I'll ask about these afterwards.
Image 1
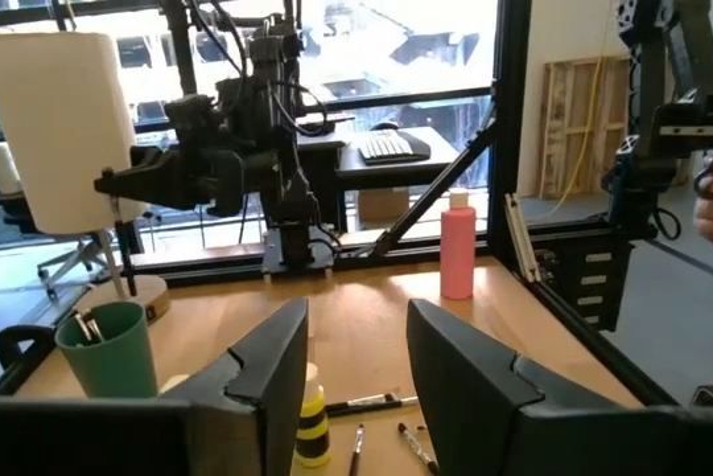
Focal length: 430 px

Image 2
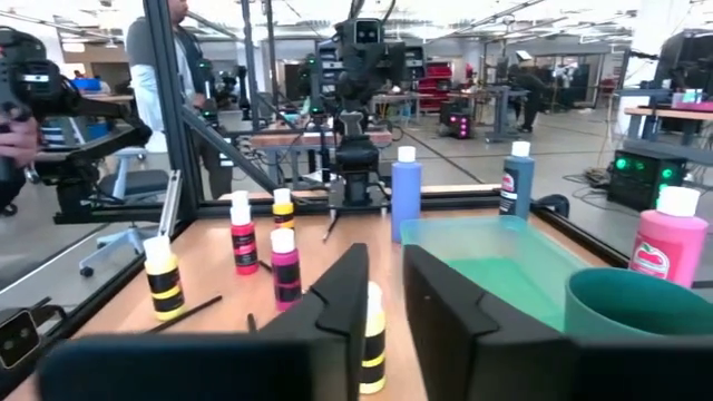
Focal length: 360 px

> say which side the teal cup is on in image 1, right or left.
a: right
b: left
b
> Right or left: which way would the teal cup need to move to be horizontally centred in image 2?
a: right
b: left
b
